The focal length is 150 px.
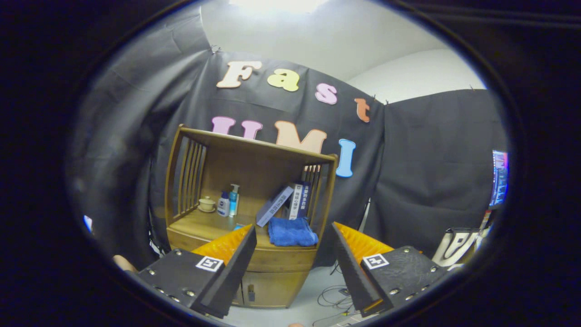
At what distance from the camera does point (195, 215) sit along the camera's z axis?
1.791 feet

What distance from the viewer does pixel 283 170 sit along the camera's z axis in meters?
0.815

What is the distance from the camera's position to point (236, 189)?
705 millimetres

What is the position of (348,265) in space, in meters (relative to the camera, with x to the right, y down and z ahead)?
(0.040, 0.079, 0.079)

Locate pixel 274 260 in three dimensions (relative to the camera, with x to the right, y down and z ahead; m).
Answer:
(-0.064, 0.354, 0.416)

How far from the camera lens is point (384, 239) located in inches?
33.78

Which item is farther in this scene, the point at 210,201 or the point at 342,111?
the point at 342,111

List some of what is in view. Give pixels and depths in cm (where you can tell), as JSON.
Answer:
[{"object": "wooden drawer", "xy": [281, 260], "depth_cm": 42.2}, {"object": "upright dark blue box", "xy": [299, 200], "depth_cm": 64.1}, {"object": "taller blue pump bottle", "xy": [233, 200], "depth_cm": 68.0}, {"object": "saucer", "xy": [207, 210], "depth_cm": 61.0}, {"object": "long grey-blue carton", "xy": [274, 206], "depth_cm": 62.4}, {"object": "lit screen", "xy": [498, 179]}]

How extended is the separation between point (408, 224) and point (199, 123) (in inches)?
60.06

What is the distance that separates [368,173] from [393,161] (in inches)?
9.46

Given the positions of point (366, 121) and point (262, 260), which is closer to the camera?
point (262, 260)

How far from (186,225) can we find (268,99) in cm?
91.1

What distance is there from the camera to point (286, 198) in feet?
2.091

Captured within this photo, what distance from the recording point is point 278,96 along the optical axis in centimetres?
87.3

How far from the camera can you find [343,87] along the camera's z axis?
3.446ft

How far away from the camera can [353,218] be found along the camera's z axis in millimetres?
1042

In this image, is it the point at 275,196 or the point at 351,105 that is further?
the point at 351,105

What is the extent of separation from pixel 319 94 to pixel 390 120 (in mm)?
720
